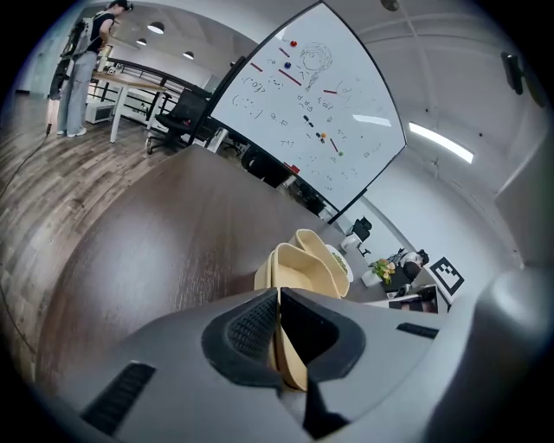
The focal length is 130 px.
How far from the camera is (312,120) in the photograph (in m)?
0.587

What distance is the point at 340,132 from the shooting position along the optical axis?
0.654 metres

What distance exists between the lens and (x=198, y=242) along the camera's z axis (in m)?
0.163

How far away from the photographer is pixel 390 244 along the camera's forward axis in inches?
91.73

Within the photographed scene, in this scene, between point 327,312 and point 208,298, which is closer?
point 327,312

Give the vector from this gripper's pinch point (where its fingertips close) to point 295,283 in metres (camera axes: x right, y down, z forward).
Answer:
(0.021, 0.036, 0.067)

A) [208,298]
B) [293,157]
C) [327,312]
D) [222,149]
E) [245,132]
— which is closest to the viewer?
[327,312]

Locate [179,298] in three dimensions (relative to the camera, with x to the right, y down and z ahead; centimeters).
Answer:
(-9.8, 7.8, 10.4)

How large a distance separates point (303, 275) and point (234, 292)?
4.27 inches

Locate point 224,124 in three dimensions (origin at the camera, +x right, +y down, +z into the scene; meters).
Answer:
(-0.246, -0.475, 0.519)

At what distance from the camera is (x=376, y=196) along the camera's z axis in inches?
112.73

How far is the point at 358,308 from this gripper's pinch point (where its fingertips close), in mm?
63

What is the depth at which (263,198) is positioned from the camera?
410 millimetres

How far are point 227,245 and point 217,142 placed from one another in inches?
107.84

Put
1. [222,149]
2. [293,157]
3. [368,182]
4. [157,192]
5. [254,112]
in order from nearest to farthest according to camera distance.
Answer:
1. [157,192]
2. [254,112]
3. [293,157]
4. [368,182]
5. [222,149]

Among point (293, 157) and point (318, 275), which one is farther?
point (293, 157)

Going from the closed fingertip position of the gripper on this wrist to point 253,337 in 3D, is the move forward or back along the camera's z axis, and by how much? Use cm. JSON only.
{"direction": "back", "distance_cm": 4.0}

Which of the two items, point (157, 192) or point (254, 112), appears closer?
point (157, 192)

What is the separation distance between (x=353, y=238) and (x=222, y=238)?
603 mm

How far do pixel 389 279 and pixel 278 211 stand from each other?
1.804 feet

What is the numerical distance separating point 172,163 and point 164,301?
0.282 metres

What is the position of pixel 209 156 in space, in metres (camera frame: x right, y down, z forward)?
(-0.219, -0.217, 0.375)

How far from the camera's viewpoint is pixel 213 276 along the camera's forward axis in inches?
5.73

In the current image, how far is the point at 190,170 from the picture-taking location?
25.7 cm

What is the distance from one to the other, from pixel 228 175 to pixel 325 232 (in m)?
0.496

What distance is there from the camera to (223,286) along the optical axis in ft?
0.476

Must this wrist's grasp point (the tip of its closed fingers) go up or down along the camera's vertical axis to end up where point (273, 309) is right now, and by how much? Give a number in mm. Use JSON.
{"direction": "down", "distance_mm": 19}
